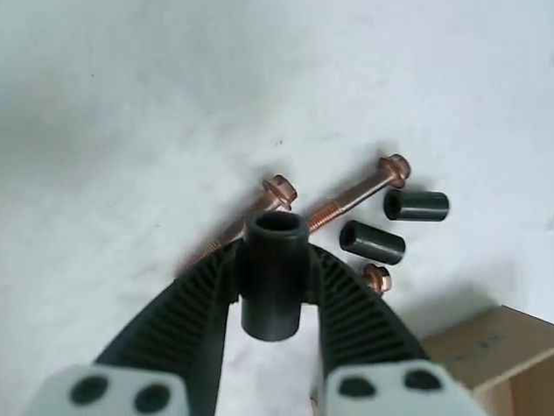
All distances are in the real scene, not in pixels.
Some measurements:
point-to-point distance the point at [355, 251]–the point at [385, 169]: 51mm
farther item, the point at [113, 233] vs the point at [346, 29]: The point at [346, 29]
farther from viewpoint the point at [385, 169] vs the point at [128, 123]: The point at [385, 169]
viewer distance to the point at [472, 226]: 265mm
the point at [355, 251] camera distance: 223mm
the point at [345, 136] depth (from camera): 226mm
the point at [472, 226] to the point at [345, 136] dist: 113mm
